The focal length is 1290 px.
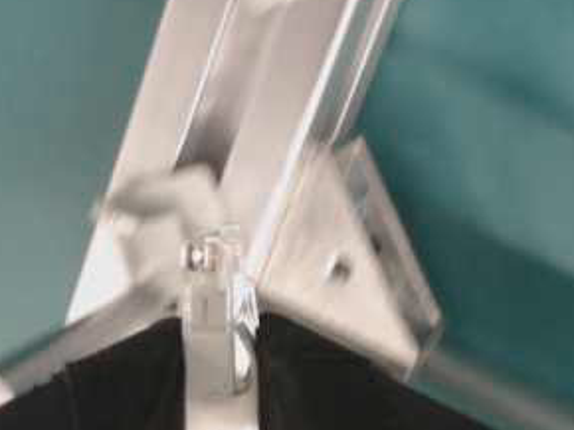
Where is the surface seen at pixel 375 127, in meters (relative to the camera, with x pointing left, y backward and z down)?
(-0.016, -0.231, -0.015)

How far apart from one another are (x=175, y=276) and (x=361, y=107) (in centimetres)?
4.7

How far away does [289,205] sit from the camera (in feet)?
0.691

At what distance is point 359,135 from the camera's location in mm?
231

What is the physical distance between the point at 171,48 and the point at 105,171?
0.185 ft

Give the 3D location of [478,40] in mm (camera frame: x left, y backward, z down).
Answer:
(-32, -221, -29)

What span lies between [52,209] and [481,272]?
9.1 centimetres

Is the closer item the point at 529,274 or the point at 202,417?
the point at 202,417

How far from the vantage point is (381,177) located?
23.3 centimetres

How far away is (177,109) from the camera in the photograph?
21.0 cm

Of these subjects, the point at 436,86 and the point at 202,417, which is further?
the point at 436,86

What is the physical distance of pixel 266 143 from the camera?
0.674 ft

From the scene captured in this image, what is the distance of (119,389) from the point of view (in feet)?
0.381

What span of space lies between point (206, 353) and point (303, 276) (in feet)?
0.187

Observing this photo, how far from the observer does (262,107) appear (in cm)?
20.5

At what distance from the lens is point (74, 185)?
26.2 cm

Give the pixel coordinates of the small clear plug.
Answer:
[216, 304]
